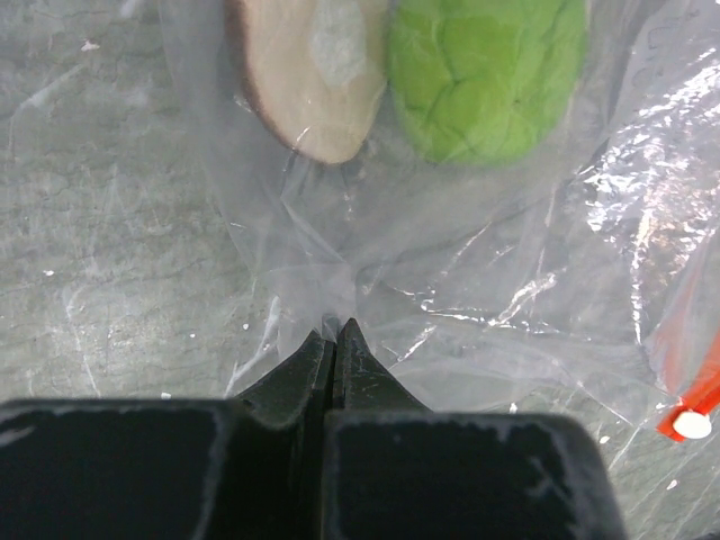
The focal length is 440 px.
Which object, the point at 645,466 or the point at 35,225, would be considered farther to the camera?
the point at 645,466

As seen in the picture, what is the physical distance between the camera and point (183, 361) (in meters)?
0.196

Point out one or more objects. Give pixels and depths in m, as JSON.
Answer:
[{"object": "zip-top bag", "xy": [485, 293], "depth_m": 0.240}, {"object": "smooth tan-faced slice", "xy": [321, 72], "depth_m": 0.156}]

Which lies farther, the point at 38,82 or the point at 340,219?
the point at 340,219

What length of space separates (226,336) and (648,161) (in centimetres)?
24.5

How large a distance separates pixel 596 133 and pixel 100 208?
237 mm

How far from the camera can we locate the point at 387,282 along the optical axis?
0.726 ft

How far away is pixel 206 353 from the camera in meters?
0.198

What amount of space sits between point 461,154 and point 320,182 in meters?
0.061

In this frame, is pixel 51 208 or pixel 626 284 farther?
pixel 626 284

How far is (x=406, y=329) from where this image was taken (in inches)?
9.17

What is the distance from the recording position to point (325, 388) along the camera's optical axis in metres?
0.089

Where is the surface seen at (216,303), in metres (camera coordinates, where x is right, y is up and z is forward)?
(-0.062, -0.013, 0.192)

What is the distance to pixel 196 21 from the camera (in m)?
0.156

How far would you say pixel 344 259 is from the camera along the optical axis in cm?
21.1

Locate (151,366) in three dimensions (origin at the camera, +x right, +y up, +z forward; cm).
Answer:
(-9.1, -4.1, 19.2)

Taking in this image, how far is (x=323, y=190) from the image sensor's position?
0.633ft

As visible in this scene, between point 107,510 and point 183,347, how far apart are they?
6.90 inches
